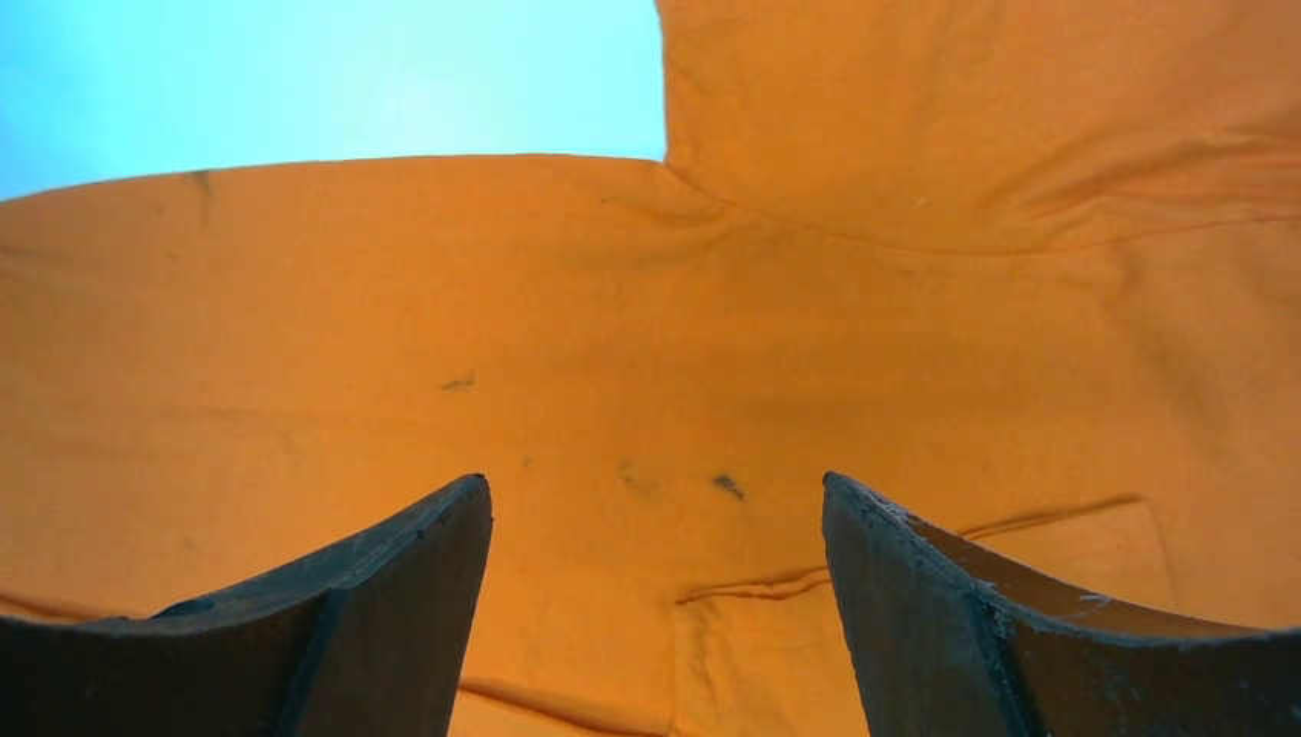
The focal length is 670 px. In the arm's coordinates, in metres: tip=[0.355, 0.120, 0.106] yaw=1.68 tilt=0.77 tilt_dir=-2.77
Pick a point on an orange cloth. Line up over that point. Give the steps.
Orange cloth: at (936, 287)
Going straight down, the gripper lands at: (718, 434)
Error right in the image ≈ 0.070 m
Error up in the image ≈ 0.051 m
Image right, in the arm's axes = (cos(yaw), sin(yaw)) = (cos(1.68), sin(1.68)) = (-0.109, 0.994)
Image up, in the arm's axes = (-sin(yaw), cos(yaw)) = (-0.994, -0.109)
Move = error right × image right + error up × image up = 0.070 × (-0.109, 0.994) + 0.051 × (-0.994, -0.109) = (-0.058, 0.064) m
Goal = tip + move = (0.355, 0.120) + (-0.058, 0.064) = (0.297, 0.184) m
Distance to move = √((-0.058)² + 0.064²) = 0.086 m
Lined up before the move (within 0.02 m)? 0.086 ≥ 0.02, so no
